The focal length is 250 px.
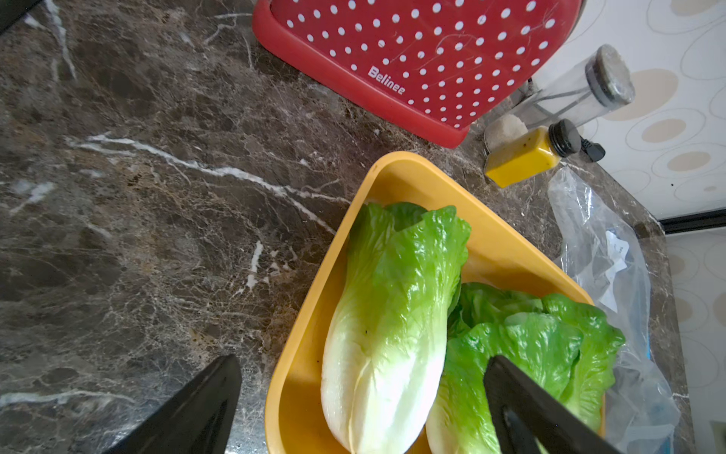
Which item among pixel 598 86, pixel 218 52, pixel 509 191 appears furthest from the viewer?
pixel 509 191

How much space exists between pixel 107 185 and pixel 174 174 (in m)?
0.044

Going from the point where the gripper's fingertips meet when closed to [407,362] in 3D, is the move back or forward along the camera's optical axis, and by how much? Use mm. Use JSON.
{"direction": "forward", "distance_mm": 67}

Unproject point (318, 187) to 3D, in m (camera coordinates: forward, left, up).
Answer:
(0.266, 0.043, 0.038)

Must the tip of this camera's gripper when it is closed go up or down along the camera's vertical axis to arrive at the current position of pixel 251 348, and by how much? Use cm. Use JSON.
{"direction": "down", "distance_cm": 4.4}

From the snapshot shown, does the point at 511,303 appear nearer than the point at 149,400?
No

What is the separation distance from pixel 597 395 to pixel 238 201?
361mm

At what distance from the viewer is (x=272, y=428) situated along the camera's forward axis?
14.4 centimetres

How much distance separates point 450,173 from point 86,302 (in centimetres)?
38.6

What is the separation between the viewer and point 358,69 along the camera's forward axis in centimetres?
26.2

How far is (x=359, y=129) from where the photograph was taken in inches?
12.01

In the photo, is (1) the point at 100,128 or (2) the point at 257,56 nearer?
(1) the point at 100,128

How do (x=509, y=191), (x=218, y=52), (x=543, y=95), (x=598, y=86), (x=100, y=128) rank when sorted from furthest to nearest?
(x=509, y=191) → (x=543, y=95) → (x=598, y=86) → (x=218, y=52) → (x=100, y=128)

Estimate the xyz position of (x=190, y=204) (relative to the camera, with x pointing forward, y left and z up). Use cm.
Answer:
(21.4, 14.3, 1.7)

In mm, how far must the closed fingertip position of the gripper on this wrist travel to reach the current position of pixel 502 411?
49

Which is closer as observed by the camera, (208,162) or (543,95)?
(208,162)

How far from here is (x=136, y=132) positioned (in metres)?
0.209

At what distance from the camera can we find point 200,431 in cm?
7.7

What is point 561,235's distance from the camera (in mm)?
446

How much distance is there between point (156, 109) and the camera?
21.8cm

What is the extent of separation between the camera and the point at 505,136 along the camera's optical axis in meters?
0.375

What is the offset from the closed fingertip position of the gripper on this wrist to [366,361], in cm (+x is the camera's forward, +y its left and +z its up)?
(6.8, -0.5, -3.1)

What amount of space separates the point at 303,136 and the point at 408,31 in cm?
13.4

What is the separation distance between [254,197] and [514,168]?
1.110 ft

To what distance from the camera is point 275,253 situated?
23.4cm

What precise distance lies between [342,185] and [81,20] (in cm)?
25.1

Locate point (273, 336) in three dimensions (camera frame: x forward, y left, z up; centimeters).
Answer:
(21.9, 7.4, -8.9)
